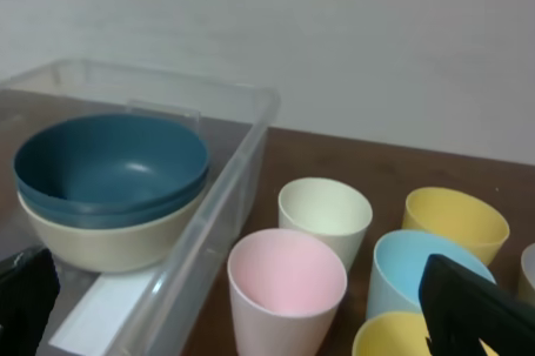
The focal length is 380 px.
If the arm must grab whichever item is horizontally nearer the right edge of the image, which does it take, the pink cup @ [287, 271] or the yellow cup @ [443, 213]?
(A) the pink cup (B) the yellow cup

(B) the yellow cup

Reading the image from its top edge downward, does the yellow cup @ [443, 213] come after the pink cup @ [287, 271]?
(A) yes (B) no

(B) no

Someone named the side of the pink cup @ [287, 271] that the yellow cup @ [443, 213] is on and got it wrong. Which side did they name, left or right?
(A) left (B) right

(A) left

